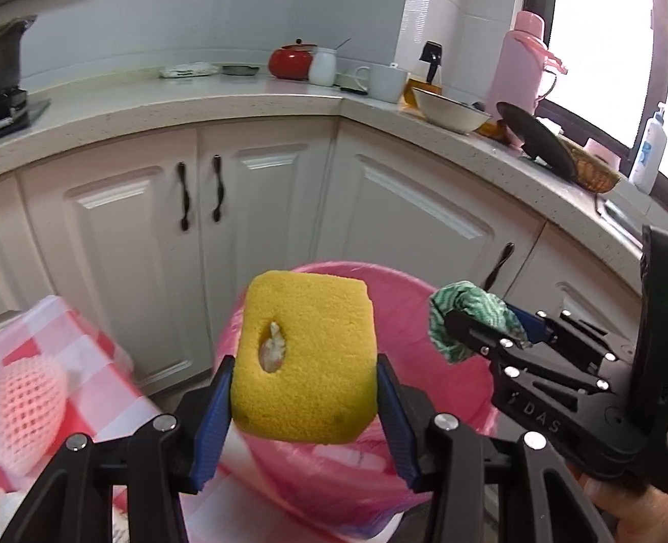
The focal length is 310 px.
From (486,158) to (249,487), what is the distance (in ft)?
1.595

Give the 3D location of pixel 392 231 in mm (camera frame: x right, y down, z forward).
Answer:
(117, -80, 616)

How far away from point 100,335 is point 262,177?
0.413 m

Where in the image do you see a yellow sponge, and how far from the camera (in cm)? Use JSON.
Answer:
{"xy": [307, 358], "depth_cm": 11.0}

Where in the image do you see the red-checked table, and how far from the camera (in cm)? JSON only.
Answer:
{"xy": [93, 358], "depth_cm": 24.6}

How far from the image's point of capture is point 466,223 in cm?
49.4

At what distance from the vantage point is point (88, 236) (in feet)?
1.256

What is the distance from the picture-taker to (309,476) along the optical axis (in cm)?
16.3

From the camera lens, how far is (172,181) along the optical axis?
448 mm

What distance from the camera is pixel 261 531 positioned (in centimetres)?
17.2

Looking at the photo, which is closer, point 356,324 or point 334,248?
point 356,324

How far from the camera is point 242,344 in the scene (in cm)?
11.0

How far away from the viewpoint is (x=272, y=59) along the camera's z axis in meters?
0.766

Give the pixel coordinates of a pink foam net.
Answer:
(25, 404)

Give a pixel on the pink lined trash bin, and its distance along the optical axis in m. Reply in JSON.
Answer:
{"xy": [414, 302], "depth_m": 0.346}

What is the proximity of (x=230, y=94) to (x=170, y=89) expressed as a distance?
0.576ft

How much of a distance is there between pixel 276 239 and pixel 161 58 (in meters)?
0.711

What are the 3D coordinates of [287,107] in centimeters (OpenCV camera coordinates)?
(-7.4, -28.5, 48.8)

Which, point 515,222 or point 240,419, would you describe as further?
point 515,222

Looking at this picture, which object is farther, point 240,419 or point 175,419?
point 240,419

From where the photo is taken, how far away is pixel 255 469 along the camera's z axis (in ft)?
0.707
